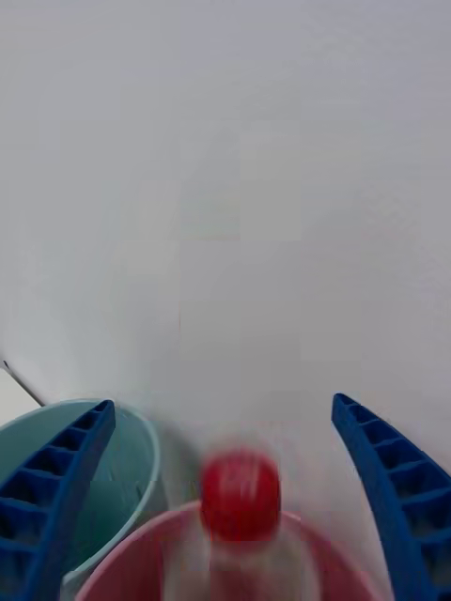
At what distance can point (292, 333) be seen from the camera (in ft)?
0.65

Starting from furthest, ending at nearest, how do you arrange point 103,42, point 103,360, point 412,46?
point 103,360 > point 103,42 > point 412,46

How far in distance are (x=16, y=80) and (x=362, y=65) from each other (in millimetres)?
294

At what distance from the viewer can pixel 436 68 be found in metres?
0.12

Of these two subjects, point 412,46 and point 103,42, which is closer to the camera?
point 412,46

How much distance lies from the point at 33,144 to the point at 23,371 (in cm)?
52.7

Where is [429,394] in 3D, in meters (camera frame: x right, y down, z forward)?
(0.089, 0.039, 0.157)

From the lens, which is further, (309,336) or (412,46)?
(309,336)

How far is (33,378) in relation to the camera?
2.206 ft

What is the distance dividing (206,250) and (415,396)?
0.13 m

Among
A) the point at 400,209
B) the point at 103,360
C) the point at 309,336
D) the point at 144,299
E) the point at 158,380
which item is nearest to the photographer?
the point at 400,209

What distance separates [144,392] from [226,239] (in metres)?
0.21

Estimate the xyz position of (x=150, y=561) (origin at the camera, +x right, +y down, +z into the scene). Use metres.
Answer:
(-0.044, 0.162, 0.228)

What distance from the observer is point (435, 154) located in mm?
124

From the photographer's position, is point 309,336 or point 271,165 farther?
point 309,336

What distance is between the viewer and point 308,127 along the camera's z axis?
0.15 meters

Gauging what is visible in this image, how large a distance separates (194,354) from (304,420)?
0.09m

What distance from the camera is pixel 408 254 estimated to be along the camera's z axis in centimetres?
14.1

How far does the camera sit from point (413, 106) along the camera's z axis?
123 millimetres

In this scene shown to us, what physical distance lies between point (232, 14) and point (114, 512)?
413 millimetres

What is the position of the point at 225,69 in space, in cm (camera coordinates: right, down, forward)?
(0.2, -10.6, 16.6)

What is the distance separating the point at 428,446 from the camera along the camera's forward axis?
0.17 m

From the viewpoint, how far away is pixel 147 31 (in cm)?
18.7
